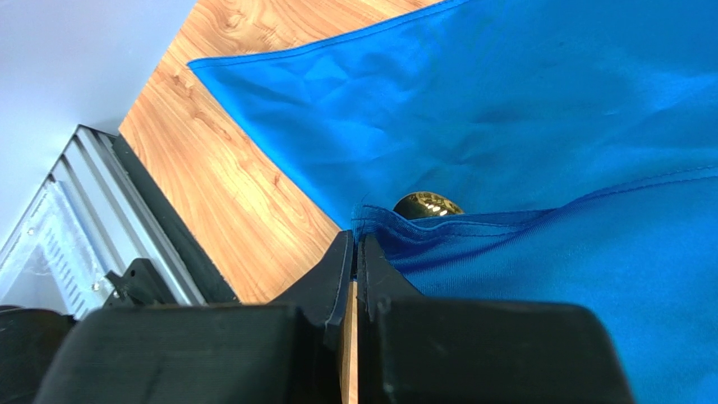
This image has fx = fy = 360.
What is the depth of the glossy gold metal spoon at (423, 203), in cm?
20.5
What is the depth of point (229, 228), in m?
0.29
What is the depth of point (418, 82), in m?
0.24
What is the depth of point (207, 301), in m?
0.30
